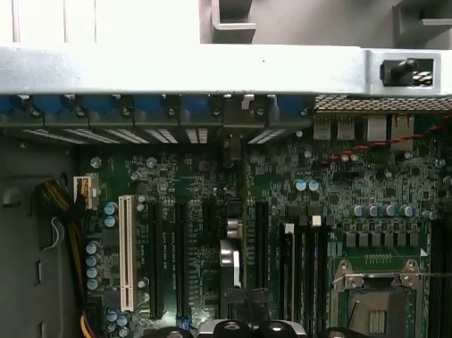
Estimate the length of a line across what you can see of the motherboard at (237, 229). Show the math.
Physical size ≈ 27.4 cm
Opposite edges: (85, 226), (430, 235)
Size in pixels = sqrt((430 - 85)^2 + (235 - 226)^2) = 345 px
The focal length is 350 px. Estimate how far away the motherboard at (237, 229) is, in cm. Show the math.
Distance = focal length * physical size / size in pixels = 350 * 27.4 / 345 = 27.8 cm
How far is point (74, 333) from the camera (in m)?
0.263
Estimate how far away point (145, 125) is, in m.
0.163
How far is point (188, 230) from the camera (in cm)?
27.3
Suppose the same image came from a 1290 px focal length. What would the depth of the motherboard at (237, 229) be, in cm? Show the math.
Distance = focal length * physical size / size in pixels = 1290 * 27.4 / 345 = 102.5 cm
